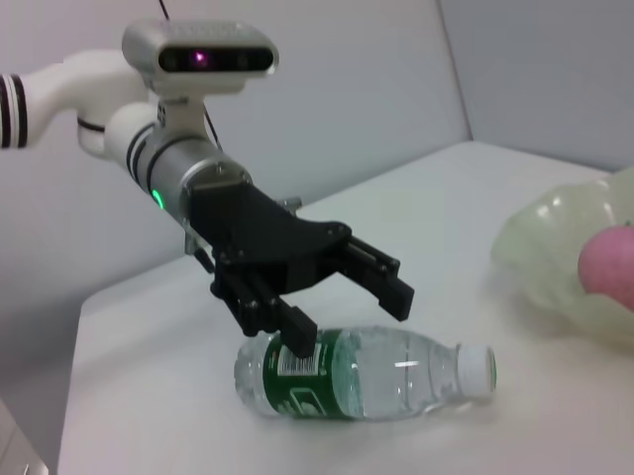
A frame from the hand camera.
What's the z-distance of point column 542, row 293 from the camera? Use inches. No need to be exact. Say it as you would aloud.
Sixteen inches.
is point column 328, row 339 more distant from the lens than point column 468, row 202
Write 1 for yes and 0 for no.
0
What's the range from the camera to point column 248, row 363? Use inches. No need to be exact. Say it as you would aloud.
Seventeen inches.
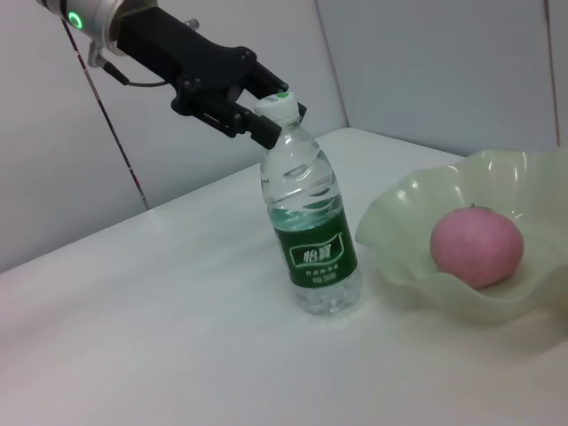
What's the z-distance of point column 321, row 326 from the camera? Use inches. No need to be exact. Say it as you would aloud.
Seventeen inches.
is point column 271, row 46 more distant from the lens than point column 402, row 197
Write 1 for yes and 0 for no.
1
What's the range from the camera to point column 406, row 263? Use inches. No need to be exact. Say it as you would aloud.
Eighteen inches.
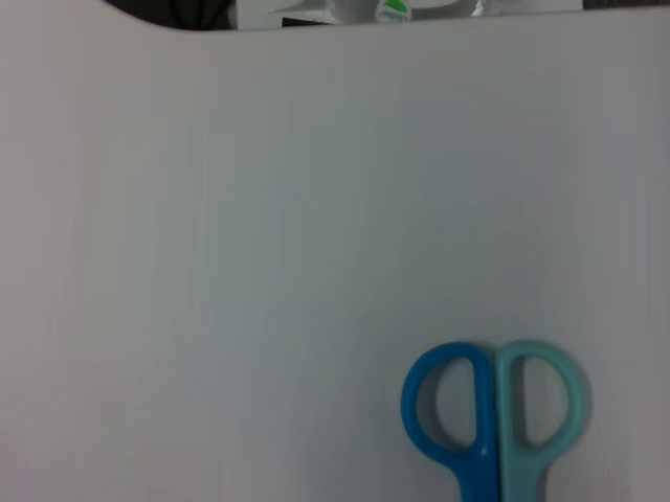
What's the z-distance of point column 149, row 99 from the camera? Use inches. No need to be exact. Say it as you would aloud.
Eight inches.
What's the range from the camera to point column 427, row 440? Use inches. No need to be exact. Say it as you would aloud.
Seven inches.
